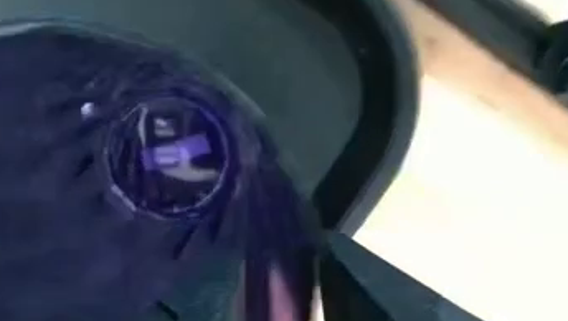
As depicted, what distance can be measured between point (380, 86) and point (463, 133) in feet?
0.161

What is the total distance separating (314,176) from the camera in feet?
0.852

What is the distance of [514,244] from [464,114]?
0.070 m

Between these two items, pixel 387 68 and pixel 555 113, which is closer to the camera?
pixel 387 68

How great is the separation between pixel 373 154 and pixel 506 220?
8.0 centimetres

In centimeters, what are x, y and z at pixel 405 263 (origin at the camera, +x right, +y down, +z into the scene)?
(5.9, 5.1, 27.1)

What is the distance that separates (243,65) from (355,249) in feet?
0.544

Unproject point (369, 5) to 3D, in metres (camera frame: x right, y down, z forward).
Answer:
(0.036, -0.066, 0.233)

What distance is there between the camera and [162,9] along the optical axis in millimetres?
241

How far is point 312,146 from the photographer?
25.7cm

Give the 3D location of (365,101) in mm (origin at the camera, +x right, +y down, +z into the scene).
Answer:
(37, -27, 254)

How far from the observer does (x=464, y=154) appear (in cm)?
26.5

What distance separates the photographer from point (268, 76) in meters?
0.250

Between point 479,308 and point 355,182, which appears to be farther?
point 479,308

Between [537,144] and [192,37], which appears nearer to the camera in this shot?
[192,37]

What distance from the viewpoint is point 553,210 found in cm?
27.4

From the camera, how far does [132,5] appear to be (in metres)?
0.239

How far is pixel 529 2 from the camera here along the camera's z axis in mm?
241

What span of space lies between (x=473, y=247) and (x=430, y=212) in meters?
0.029

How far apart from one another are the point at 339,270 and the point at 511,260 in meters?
0.215

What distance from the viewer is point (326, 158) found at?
0.849 feet
